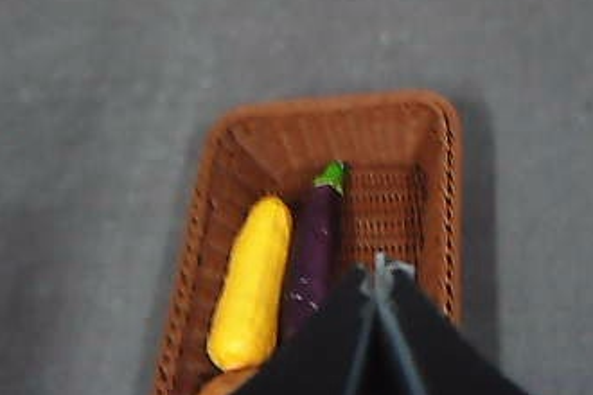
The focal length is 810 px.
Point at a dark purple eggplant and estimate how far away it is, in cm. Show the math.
Location: (320, 212)
Endpoints: (292, 247), (336, 254)
Size in pixels = √((336 − 292)² + (254 − 247)²) = 45 px
Real size ≈ 3.1 cm
Depth = focal length × real size ÷ size in pixels = 810 × 3.1 ÷ 45 = 55.8 cm
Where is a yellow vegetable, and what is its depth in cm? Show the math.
Location: (245, 327)
Endpoints: (236, 369), (270, 196)
Size in pixels = √((270 − 236)² + (369 − 196)²) = 176 px
Real size ≈ 12.5 cm
Depth = focal length × real size ÷ size in pixels = 810 × 12.5 ÷ 176 = 57.5 cm
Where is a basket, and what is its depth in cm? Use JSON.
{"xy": [399, 139], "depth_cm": 61.3}
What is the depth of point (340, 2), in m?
0.745
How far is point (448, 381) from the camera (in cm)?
9.1
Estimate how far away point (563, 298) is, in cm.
55.6
